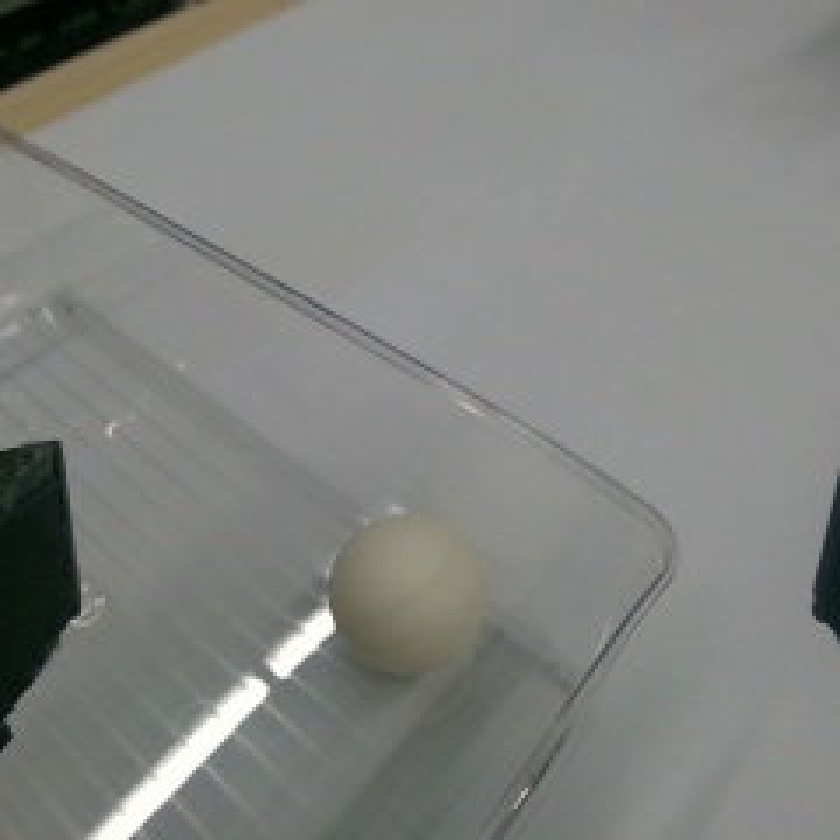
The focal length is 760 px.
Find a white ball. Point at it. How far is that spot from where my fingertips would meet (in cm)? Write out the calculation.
Where the fingertips would meet: pixel (443, 471), depth ≈ 11.4 cm
White ball: pixel (407, 586), depth ≈ 18.3 cm
Forward = object depth − fingertip depth = 18.3 − 11.4 = 6.9 cm
Right of the fingertips ≈ -0.3 cm
Down from the fingertips ≈ 3.2 cm
Total distance = √(forward² + right² + down²) = √(6.9² + (-0.3)² + 3.2²) = 7.6 cm
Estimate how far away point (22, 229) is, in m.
0.360
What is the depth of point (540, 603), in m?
0.226
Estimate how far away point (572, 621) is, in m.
0.222
